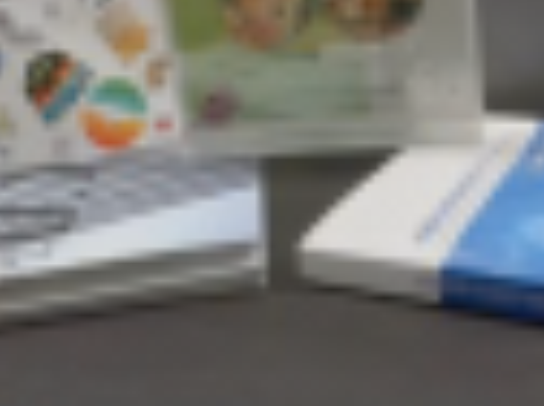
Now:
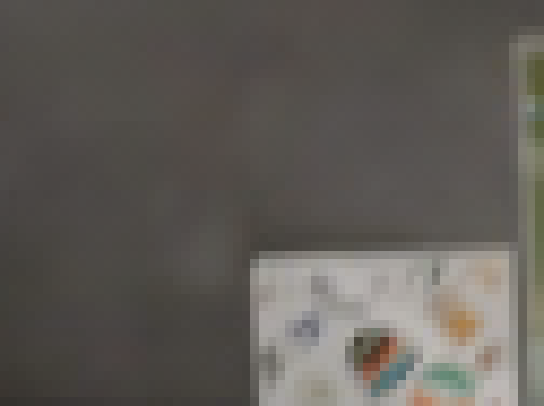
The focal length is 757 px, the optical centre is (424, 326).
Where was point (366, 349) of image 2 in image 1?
[40, 76]
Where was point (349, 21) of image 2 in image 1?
out of view
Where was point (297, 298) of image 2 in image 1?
out of view
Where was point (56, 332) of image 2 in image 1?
out of view
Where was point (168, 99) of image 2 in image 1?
out of view
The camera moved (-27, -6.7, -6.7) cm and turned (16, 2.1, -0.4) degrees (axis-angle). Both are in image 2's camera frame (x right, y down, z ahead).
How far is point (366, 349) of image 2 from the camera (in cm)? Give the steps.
Same point in image 1: (40, 76)
Lens distortion: too large to triangulate
Depth by eye ~ 59.9 cm
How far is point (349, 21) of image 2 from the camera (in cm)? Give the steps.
Same point in image 1: out of view, so can't triangulate
Depth by eye ~ 57.7 cm
